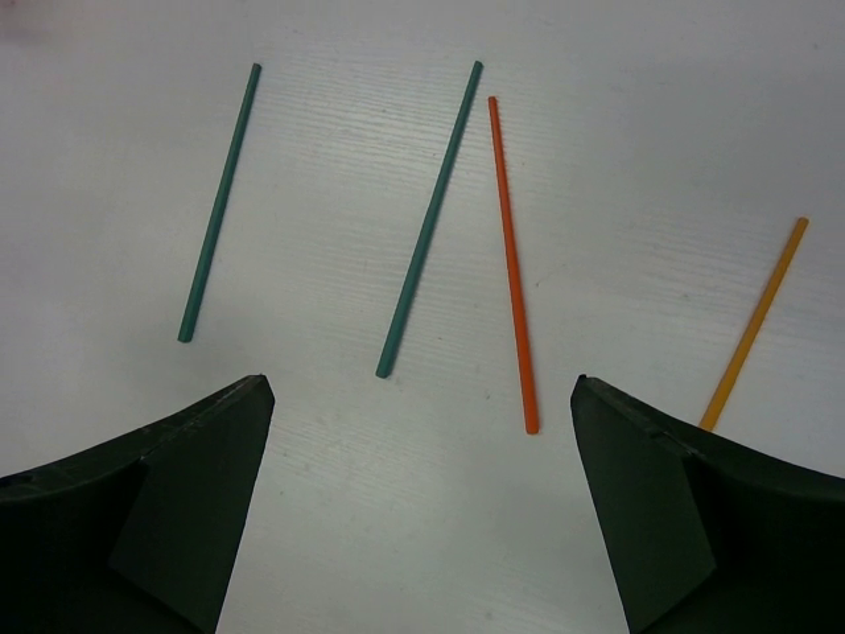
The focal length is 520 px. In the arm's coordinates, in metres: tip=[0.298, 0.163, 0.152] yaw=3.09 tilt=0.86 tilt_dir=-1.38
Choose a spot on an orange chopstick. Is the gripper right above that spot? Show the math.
Orange chopstick: pixel (520, 324)
Spot straight below the gripper: (494, 343)
Error right in the image ≈ 0.015 m
Error up in the image ≈ 0.012 m
Image right, in the arm's axes = (cos(yaw), sin(yaw)) = (cos(3.09), sin(3.09)) = (-0.999, 0.052)
Image up, in the arm's axes = (-sin(yaw), cos(yaw)) = (-0.052, -0.999)
Move = error right × image right + error up × image up = 0.015 × (-0.999, 0.052) + 0.012 × (-0.052, -0.999) = (-0.016, -0.011) m
Goal = tip + move = (0.298, 0.163) + (-0.016, -0.011) = (0.282, 0.152) m
Length of the move = √((-0.016)² + (-0.011)²) = 0.019 m
Lined up (within 0.02 m)? 0.019 < 0.02, so yes
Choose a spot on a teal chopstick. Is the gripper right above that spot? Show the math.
Teal chopstick: pixel (417, 260)
Spot straight below the gripper: (494, 343)
Error right in the image ≈ -0.044 m
Error up in the image ≈ 0.048 m
Image right, in the arm's axes = (cos(yaw), sin(yaw)) = (cos(3.09), sin(3.09)) = (-0.999, 0.052)
Image up, in the arm's axes = (-sin(yaw), cos(yaw)) = (-0.052, -0.999)
Move = error right × image right + error up × image up = -0.044 × (-0.999, 0.052) + 0.048 × (-0.052, -0.999) = (0.041, -0.050) m
Goal = tip + move = (0.298, 0.163) + (0.041, -0.050) = (0.339, 0.113) m
Length of the move = √(0.041² + (-0.050)²) = 0.065 m
Lined up (within 0.02 m)? 0.065 ≥ 0.02, so no
